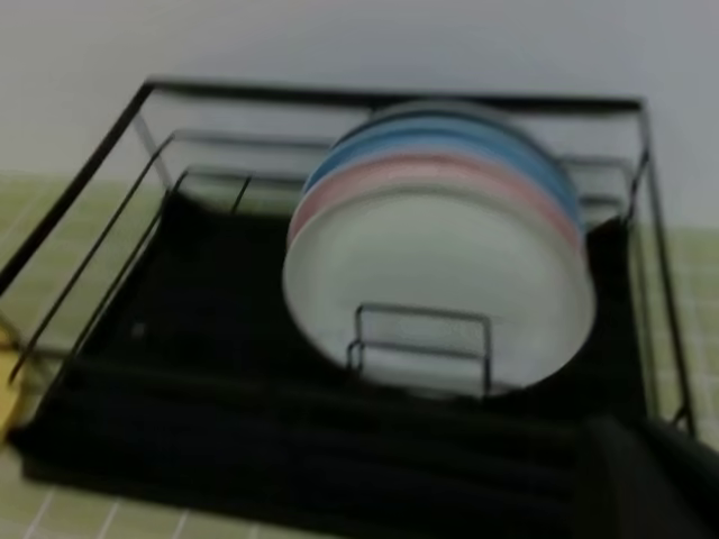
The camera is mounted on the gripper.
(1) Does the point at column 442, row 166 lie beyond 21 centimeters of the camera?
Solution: Yes
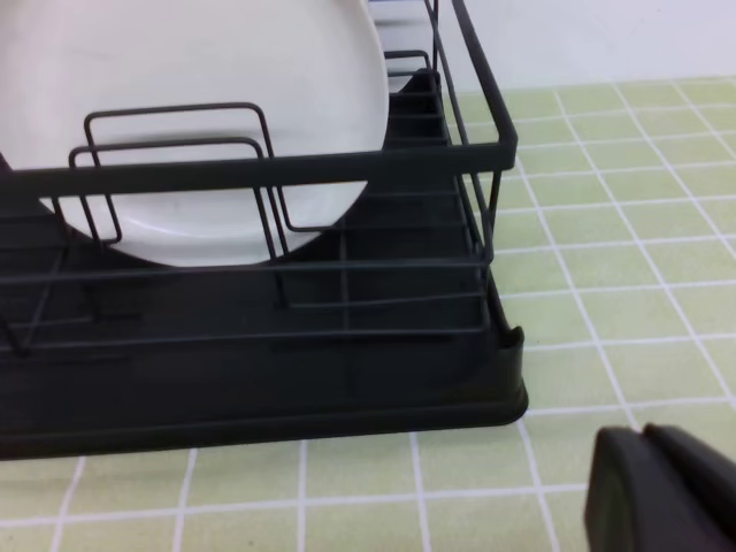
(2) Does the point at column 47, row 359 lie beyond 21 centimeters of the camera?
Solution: Yes
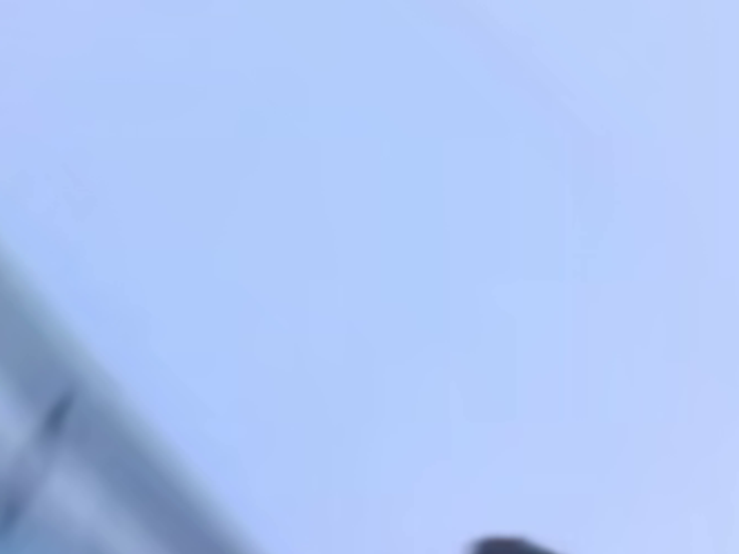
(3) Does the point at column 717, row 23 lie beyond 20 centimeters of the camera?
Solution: Yes
